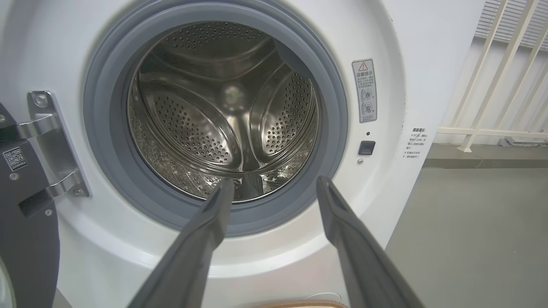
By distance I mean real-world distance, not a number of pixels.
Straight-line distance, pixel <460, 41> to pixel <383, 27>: 4 inches.
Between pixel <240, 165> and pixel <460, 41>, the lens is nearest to pixel <460, 41>.
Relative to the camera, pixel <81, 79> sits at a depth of 9 inches.
